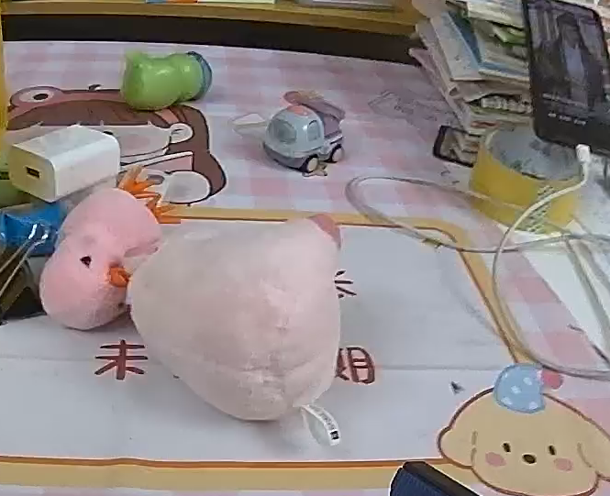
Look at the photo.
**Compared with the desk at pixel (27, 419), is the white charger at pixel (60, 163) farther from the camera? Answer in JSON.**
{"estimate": true}

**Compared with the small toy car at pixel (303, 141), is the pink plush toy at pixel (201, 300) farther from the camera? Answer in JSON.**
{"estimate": false}

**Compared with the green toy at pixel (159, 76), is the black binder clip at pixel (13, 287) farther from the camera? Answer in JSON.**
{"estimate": false}

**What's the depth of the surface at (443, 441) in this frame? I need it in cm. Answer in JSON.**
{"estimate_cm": 30.3}

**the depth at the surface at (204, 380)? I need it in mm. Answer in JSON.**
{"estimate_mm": 272}

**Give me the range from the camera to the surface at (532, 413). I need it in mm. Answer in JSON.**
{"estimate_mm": 326}

